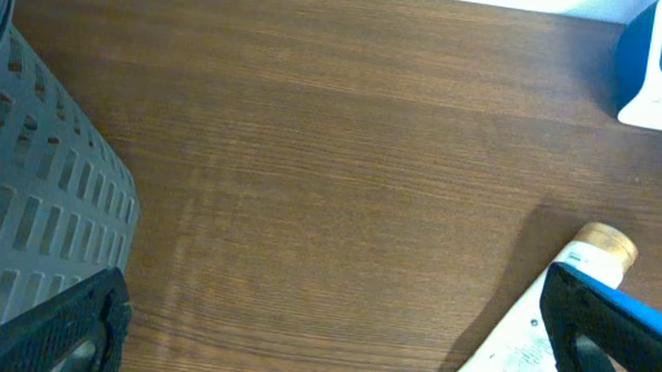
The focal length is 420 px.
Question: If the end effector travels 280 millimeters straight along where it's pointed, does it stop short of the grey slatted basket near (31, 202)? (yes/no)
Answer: no

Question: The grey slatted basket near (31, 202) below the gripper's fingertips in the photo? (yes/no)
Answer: No.

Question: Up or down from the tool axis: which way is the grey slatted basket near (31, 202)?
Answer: In the gripper's frame, pointing straight at the grey slatted basket near (31, 202) requires the gripper to move down.

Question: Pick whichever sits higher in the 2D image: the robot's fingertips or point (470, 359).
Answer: In the 2D image, the robot's fingertips appear higher than point (470, 359).

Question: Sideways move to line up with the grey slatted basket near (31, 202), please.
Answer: Seen from the wrist camera, the grey slatted basket near (31, 202) is offset from the fingertips by 6 inches left.

